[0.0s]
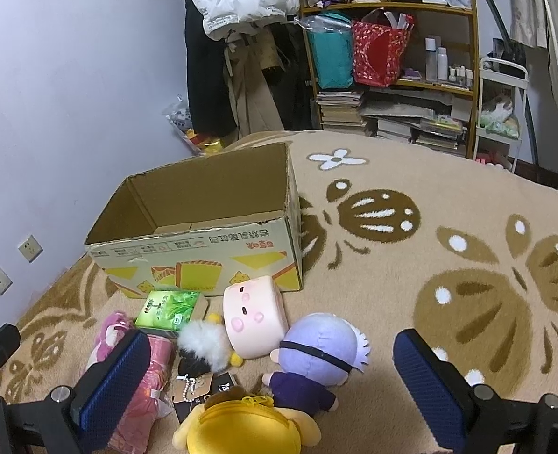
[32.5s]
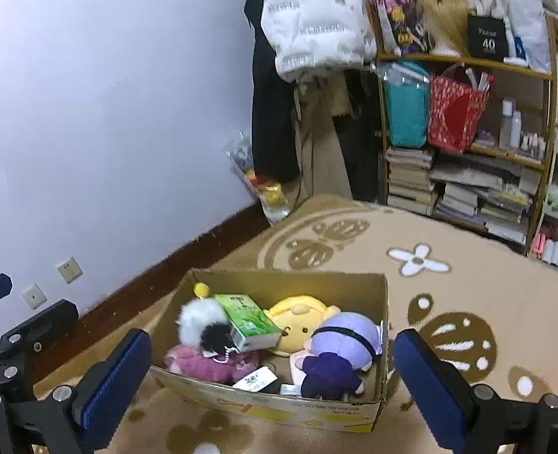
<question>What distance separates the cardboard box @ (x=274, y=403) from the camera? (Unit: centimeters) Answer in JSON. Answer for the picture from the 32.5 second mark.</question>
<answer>{"estimate_cm": 21.4}</answer>
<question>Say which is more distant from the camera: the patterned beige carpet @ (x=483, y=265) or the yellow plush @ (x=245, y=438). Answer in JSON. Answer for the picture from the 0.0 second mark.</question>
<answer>{"estimate": "patterned beige carpet"}</answer>
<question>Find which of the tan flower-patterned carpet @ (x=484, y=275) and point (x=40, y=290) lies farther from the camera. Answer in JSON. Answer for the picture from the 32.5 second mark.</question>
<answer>{"estimate": "point (x=40, y=290)"}</answer>
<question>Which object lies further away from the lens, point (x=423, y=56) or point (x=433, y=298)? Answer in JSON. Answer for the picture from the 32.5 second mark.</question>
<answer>{"estimate": "point (x=423, y=56)"}</answer>
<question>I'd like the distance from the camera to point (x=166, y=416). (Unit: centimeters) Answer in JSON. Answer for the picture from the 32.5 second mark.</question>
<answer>{"estimate_cm": 28.7}</answer>
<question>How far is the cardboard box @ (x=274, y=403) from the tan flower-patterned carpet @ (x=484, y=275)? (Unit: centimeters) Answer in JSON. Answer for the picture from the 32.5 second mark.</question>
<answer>{"estimate_cm": 38.9}</answer>
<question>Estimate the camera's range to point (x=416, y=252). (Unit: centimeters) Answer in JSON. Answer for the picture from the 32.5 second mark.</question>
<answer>{"estimate_cm": 46.2}</answer>
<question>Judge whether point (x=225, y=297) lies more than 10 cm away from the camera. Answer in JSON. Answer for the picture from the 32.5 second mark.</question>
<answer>{"estimate": true}</answer>
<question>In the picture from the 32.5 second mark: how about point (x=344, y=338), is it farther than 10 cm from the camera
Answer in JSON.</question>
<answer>{"estimate": true}</answer>
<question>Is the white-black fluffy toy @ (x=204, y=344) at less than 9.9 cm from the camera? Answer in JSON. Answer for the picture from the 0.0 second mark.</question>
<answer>{"estimate": false}</answer>
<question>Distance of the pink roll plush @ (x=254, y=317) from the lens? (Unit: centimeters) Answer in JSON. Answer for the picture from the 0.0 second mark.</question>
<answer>{"estimate_cm": 24.4}</answer>
